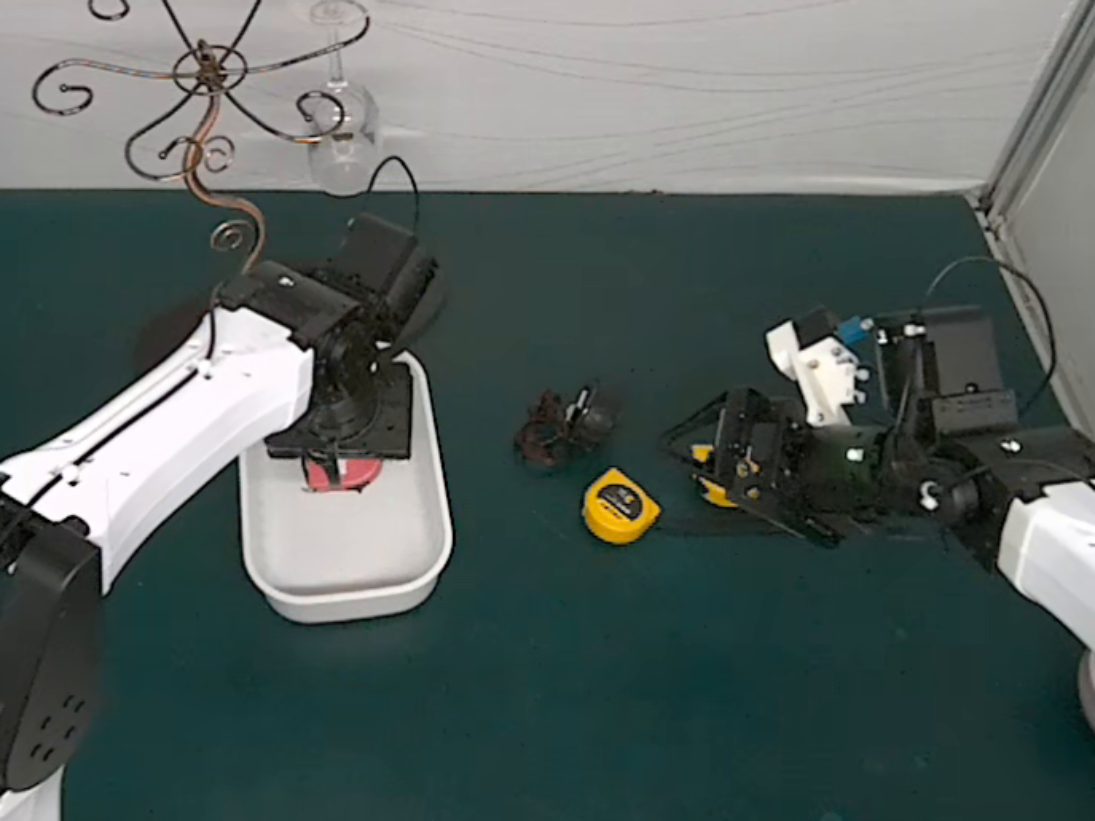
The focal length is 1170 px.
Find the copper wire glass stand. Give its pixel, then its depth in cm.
(215, 77), 88.3 cm
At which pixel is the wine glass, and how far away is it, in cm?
(345, 129), 97.1 cm
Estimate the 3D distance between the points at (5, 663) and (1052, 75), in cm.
109.6
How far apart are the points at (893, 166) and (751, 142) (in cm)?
16.2
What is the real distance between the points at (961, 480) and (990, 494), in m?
0.02
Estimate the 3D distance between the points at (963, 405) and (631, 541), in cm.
36.1
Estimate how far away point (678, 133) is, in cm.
120.6
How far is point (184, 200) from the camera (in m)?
0.95
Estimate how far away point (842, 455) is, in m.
0.73
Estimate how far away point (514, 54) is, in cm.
114.0
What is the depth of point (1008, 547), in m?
0.59
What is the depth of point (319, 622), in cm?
92.5
